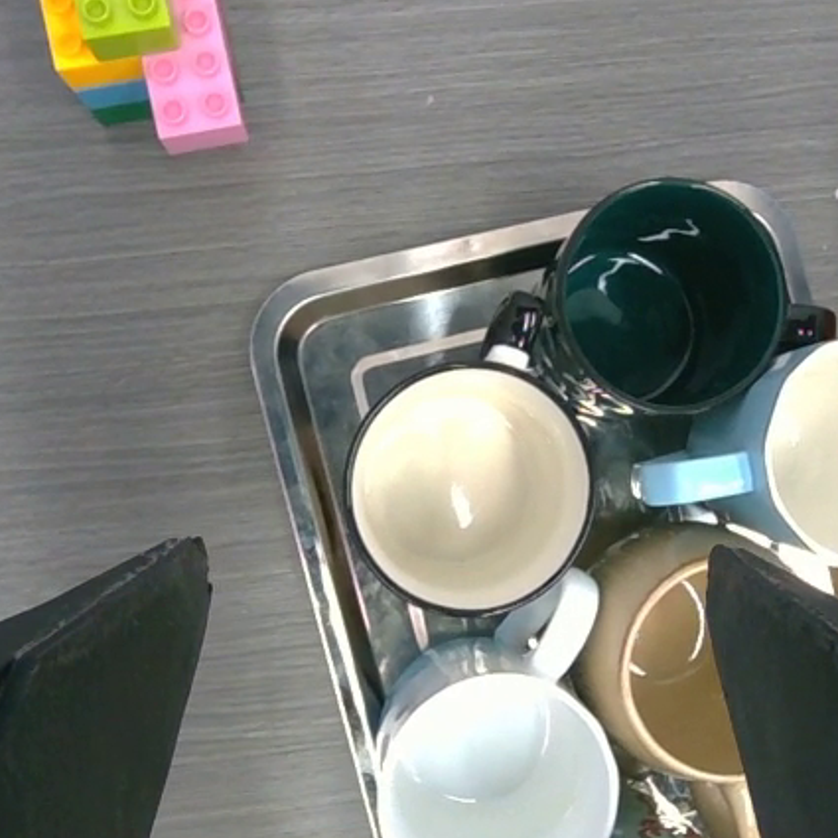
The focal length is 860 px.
How much space is there between your fingertips and the silver tray at pixel x=373, y=320, in inches? Round it. ~10 in
